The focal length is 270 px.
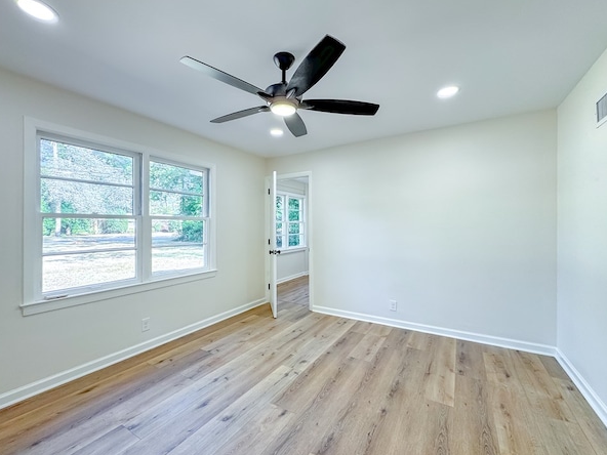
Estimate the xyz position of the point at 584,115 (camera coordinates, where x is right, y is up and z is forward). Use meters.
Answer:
(2.23, 0.89, 2.17)

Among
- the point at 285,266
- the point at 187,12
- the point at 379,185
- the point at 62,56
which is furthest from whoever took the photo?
the point at 285,266

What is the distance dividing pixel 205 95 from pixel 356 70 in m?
1.31

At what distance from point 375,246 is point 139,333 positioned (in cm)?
299

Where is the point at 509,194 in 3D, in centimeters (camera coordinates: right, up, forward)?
(221, 36, 294)

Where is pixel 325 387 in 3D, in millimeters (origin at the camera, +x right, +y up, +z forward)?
(180, -1332, 2226)

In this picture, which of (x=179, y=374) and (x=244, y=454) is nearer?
(x=244, y=454)

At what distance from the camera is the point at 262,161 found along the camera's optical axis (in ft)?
15.0

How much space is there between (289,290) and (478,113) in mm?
4292

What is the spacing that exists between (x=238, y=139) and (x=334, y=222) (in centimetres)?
180

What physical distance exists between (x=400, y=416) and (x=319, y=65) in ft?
7.69

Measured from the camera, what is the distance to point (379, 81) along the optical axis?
7.12ft

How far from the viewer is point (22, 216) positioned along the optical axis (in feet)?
6.72

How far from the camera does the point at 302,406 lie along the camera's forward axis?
1.99 meters

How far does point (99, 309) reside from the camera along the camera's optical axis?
2.50 meters

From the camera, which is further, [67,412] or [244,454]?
[67,412]

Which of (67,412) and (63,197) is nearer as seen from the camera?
(67,412)

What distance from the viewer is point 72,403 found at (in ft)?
6.55

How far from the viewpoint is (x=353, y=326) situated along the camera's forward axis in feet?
11.8

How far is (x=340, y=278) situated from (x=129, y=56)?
11.1 feet

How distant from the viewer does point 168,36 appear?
1639 millimetres

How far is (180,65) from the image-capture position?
1931mm

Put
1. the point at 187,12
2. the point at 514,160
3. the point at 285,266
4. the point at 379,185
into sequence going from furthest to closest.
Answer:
1. the point at 285,266
2. the point at 379,185
3. the point at 514,160
4. the point at 187,12
